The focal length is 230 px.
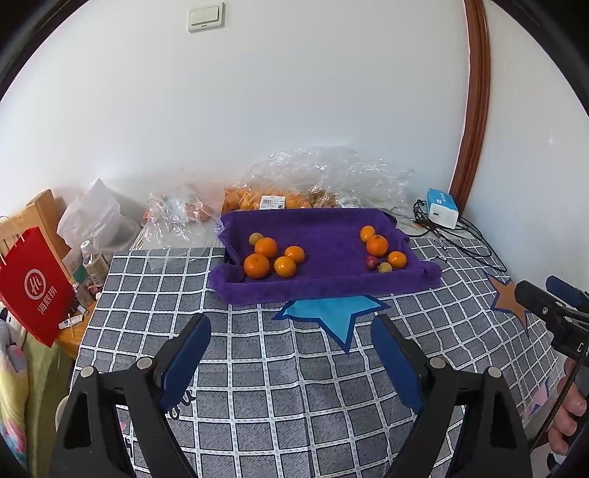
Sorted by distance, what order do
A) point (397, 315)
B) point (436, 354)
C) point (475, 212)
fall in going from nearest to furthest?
1. point (436, 354)
2. point (397, 315)
3. point (475, 212)

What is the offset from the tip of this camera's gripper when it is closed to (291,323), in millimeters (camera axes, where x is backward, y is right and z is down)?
(-164, 0, 57)

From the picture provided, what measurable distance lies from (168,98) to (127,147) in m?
0.185

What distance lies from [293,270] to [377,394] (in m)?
0.219

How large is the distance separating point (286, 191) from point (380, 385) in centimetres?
44.9

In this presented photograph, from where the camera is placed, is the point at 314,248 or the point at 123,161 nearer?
the point at 314,248

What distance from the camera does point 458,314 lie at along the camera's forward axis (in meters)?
0.301

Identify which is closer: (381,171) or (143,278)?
(143,278)

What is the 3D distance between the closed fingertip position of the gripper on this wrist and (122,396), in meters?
0.101

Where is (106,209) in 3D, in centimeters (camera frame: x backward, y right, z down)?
(-42.9, -47.3, -11.7)

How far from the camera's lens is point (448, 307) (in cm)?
31.4

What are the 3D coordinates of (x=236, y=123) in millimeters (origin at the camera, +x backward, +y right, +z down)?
(-485, -135, -329)

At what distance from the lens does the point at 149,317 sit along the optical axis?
0.931 ft

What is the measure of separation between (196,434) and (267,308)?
0.656 feet

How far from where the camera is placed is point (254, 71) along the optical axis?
1.341 ft

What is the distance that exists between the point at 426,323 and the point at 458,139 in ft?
2.142

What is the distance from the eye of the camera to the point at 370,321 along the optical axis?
30.4cm

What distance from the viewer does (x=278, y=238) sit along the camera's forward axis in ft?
1.440

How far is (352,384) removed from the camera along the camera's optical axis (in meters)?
0.230

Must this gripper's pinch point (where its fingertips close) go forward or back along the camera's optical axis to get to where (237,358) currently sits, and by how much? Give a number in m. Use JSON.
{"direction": "forward", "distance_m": 0.121}

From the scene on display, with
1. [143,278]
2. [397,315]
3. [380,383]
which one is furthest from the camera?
[143,278]

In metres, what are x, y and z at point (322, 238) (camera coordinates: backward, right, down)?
(-0.446, 0.062, -0.033)

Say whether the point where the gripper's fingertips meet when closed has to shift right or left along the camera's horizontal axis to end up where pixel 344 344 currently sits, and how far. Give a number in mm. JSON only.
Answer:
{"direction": "right", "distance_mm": 70}

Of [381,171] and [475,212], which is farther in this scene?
[475,212]

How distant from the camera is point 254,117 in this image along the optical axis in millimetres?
481

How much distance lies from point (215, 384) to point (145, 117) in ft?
2.078

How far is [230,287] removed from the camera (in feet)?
0.977
